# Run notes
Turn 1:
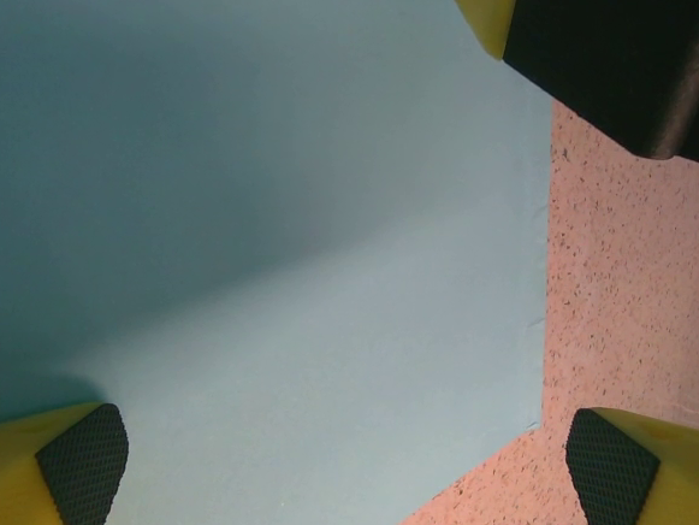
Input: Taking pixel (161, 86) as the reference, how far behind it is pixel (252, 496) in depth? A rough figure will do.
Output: It's 29 millimetres farther away.
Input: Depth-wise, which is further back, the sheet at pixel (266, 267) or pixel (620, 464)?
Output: The sheet at pixel (266, 267), by depth.
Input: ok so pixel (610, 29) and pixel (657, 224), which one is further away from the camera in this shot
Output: Farther: pixel (657, 224)
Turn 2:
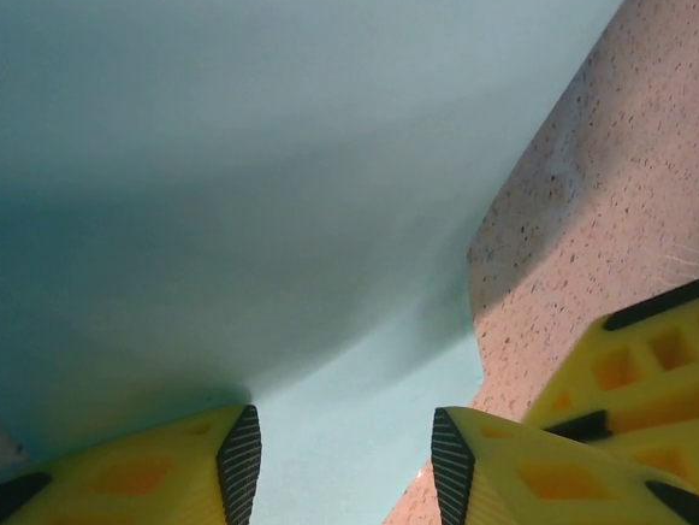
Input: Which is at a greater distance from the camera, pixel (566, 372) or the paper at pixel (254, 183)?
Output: Pixel (566, 372) is the more distant one.
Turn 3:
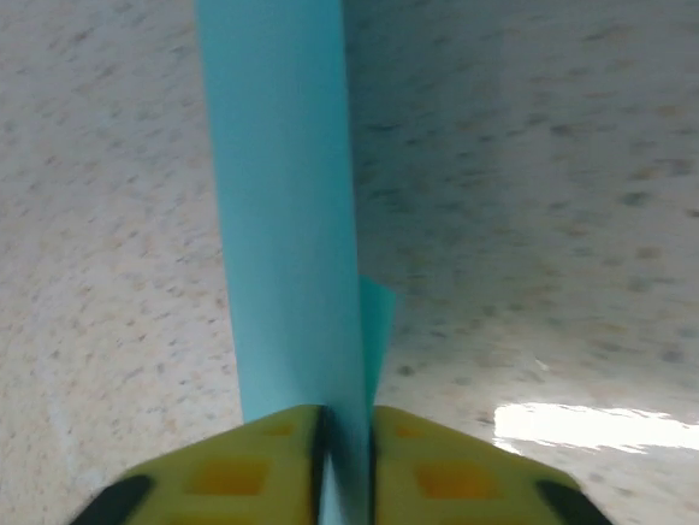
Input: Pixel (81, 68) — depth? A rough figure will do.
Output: It's 168 millimetres away.
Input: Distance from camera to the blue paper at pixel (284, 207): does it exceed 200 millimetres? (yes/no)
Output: No.
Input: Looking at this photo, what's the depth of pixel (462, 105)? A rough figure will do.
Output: It's about 111 millimetres away.
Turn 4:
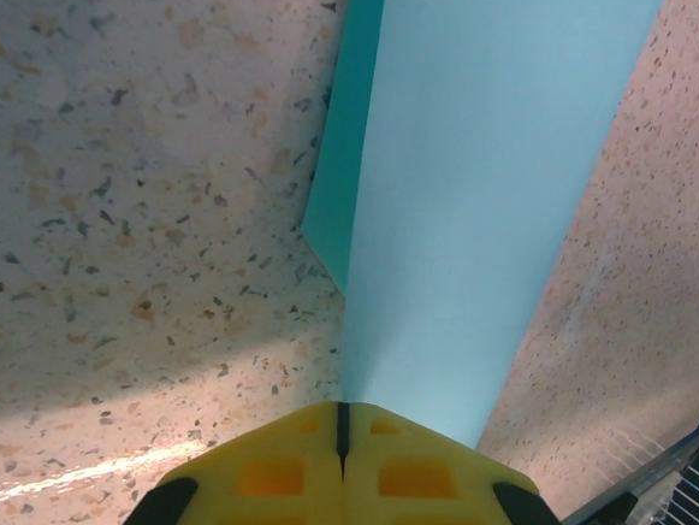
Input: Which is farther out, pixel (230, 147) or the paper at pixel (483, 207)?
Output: The paper at pixel (483, 207) is farther.
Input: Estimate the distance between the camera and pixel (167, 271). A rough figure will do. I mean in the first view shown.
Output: The camera is 97 millimetres from pixel (167, 271).
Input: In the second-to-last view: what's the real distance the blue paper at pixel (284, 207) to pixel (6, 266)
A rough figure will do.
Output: Somewhere around 182 millimetres.
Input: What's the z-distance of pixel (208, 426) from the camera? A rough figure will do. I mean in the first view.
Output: Around 108 millimetres.
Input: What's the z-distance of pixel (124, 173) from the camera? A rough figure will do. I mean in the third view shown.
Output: Looks like 170 millimetres.
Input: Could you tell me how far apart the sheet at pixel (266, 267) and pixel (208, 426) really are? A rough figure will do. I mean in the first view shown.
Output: The distance is about 39 millimetres.
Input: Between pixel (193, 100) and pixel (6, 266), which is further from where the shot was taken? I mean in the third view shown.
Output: pixel (6, 266)
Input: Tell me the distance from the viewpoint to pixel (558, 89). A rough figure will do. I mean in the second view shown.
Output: Looks like 140 millimetres.
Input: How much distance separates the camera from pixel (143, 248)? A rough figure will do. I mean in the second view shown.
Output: Pixel (143, 248) sits about 69 millimetres away.
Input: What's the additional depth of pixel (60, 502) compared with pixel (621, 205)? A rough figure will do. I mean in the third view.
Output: Around 148 millimetres, I think.
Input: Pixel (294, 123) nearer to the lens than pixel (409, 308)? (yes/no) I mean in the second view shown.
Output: Yes.
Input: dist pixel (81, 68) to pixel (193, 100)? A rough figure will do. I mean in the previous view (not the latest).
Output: Estimated: 57 millimetres.
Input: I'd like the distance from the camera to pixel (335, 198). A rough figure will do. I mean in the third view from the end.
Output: Maybe 92 millimetres.
